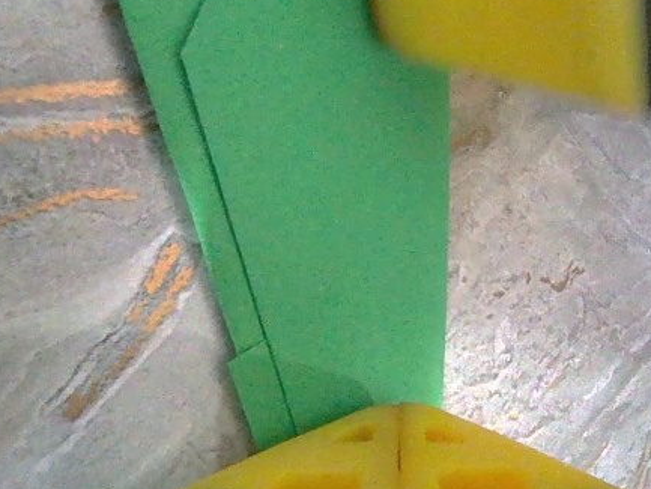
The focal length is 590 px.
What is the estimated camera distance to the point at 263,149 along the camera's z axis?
3.03 inches

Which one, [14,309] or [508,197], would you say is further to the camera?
[508,197]

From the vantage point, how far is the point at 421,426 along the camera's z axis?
0.270ft

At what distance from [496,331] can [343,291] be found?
41 mm

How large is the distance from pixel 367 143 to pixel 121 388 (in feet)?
0.15

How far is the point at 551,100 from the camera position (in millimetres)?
117

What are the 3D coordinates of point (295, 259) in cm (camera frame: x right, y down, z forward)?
(-0.4, 0.2, 8.1)

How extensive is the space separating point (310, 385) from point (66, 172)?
42 millimetres

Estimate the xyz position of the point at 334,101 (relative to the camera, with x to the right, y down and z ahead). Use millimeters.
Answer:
(1, -20, 82)

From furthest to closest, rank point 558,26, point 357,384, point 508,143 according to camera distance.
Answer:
point 508,143 → point 357,384 → point 558,26

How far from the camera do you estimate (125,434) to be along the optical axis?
0.07 meters

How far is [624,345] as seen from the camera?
0.14m

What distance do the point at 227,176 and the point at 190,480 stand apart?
0.128 ft

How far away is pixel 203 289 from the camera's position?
7.7 cm

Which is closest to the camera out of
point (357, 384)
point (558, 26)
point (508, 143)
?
point (558, 26)

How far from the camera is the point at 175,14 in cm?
7.0

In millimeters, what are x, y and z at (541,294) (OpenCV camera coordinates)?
(45, 10, 120)

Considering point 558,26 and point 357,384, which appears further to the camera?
point 357,384

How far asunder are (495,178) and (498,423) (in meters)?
0.05

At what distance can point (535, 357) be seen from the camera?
0.394 feet

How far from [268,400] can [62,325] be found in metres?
0.03

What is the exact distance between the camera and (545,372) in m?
0.12
